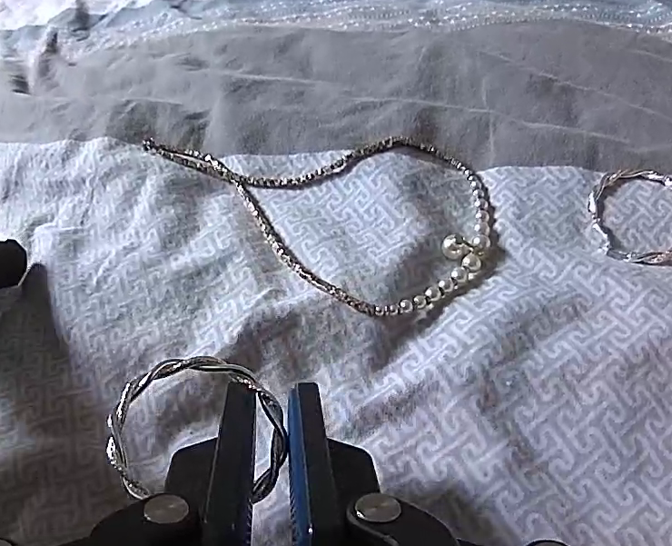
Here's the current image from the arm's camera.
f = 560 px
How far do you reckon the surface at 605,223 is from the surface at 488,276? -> 48 millimeters
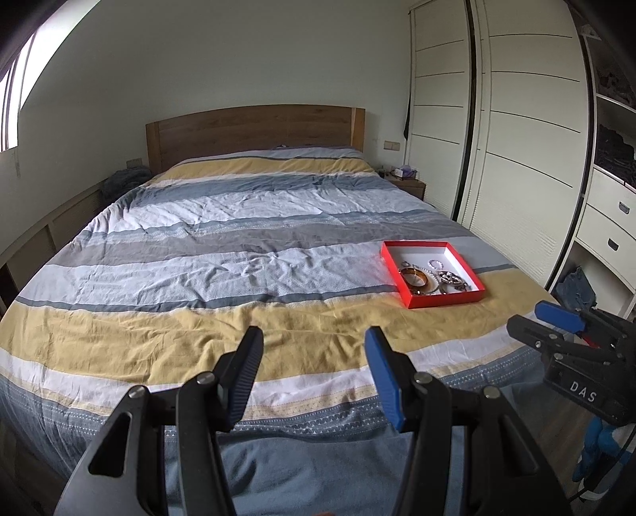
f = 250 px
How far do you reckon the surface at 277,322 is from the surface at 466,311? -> 385 millimeters
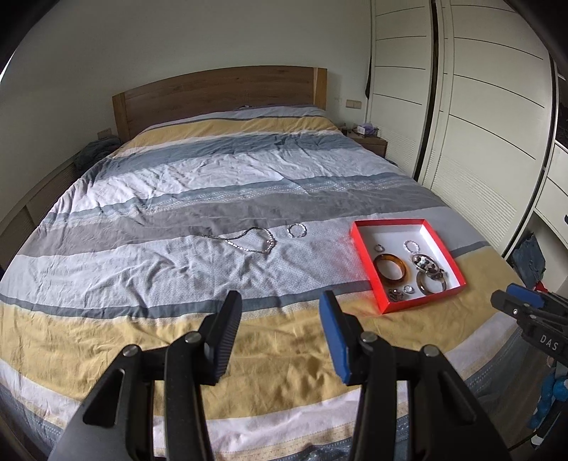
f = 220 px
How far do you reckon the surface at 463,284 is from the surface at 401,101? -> 1689 millimeters
